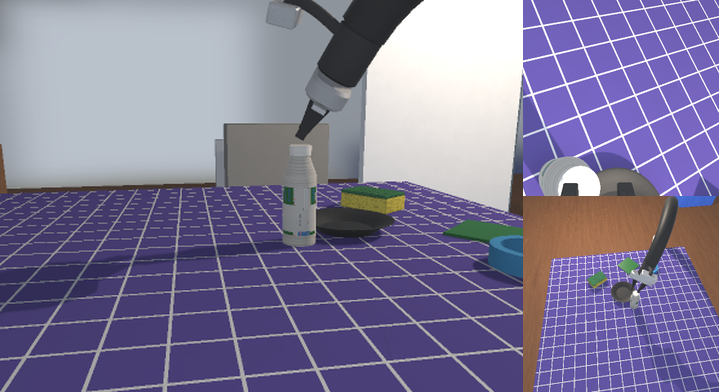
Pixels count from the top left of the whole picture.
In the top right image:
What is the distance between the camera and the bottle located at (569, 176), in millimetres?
Around 134 millimetres.
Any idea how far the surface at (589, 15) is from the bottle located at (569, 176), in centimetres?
Around 29.4 centimetres.
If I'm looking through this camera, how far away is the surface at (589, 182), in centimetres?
Around 13.9 centimetres.
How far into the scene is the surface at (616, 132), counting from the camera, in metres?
Around 0.305 metres.
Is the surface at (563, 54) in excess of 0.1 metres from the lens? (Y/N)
Y.
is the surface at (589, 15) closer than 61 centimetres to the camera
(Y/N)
Y.
